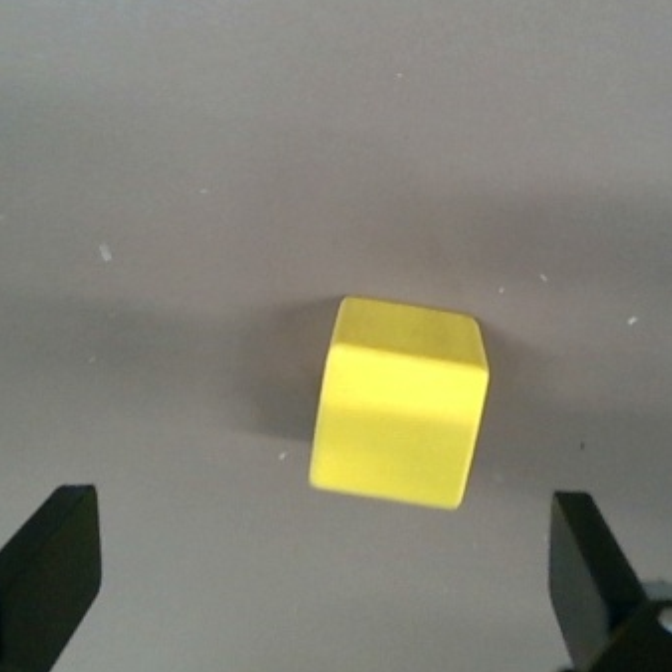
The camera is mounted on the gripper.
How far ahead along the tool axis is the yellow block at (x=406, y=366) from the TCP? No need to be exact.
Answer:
7 centimetres
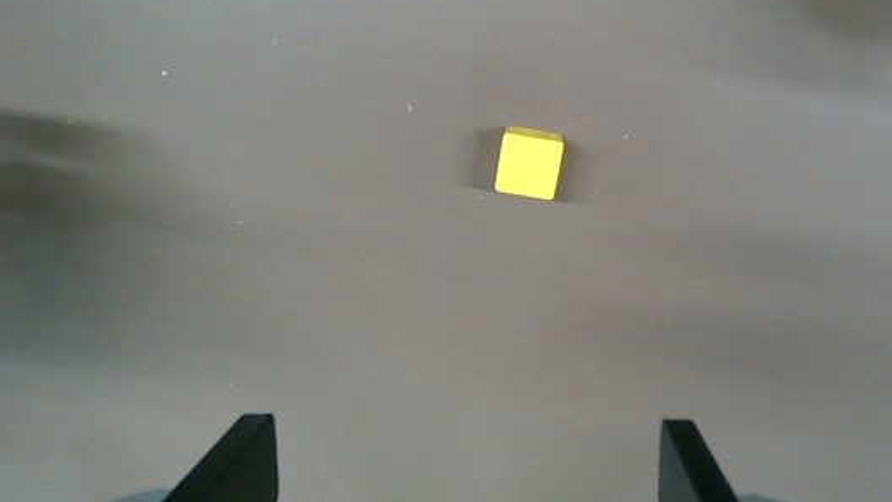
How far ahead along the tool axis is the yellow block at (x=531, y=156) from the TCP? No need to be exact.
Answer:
38 centimetres
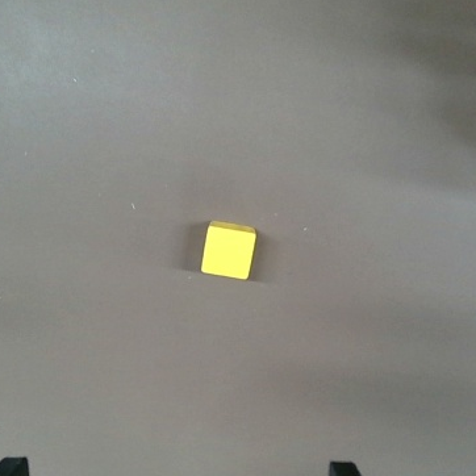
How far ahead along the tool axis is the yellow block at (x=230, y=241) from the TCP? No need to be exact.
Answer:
37 centimetres
